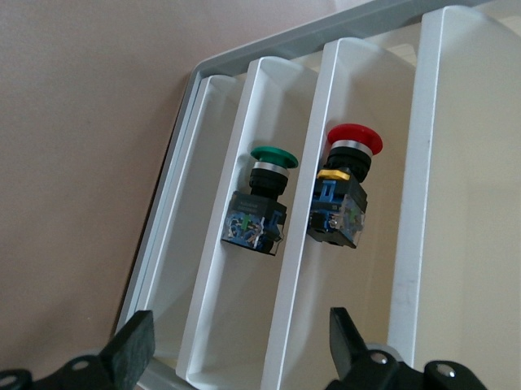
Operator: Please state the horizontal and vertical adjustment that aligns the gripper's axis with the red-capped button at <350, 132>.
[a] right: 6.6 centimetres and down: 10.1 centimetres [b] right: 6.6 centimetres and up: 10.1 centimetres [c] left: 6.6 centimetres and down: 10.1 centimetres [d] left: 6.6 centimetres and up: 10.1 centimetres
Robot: b
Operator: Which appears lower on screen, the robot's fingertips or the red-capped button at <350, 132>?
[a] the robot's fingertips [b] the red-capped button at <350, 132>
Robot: a
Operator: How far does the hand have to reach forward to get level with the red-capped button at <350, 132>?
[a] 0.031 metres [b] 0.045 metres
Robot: b
